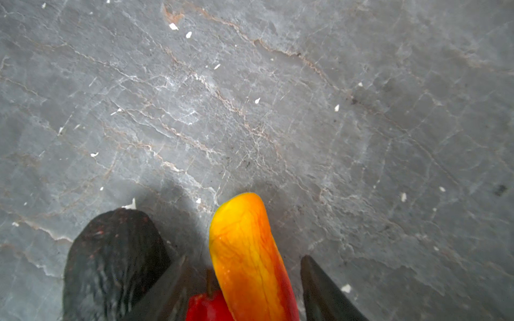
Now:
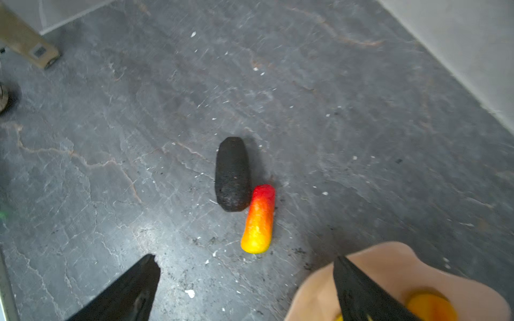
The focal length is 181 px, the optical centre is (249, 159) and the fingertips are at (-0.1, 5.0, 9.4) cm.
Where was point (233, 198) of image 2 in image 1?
out of view
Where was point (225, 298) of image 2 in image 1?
out of view
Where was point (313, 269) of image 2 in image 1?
out of view
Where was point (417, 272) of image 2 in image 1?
out of view
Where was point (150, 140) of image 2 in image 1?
out of view
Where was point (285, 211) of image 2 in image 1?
out of view
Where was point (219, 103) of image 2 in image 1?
[104, 118]
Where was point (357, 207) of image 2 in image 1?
[418, 309]
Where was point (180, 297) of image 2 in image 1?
out of view
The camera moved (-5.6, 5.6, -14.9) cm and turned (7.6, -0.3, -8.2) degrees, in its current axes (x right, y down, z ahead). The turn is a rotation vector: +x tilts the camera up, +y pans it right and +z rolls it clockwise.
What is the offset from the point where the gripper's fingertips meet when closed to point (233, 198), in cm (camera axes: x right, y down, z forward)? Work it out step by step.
In image 1: out of view, so can't triangulate
Depth ≈ 21.6 cm
Right of the camera ≈ -1.8 cm
Down from the camera ≈ 4.4 cm
Offset = (right, down, depth) − fingertips = (-1.8, 4.4, 21.6) − (-0.1, 5.0, 9.4) = (-1.7, -0.6, 12.2) cm
Is that point where the fingertips would close? no
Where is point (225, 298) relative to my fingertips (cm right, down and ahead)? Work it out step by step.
In image 1: out of view, so can't triangulate
Depth ≈ 22.5 cm
Right of the camera ≈ -2.9 cm
Down from the camera ≈ 16.3 cm
Offset = (right, down, depth) − fingertips = (-2.9, 16.3, 22.5) − (-0.1, 5.0, 9.4) = (-2.8, 11.3, 13.1) cm
Is that point where the fingertips would close? no
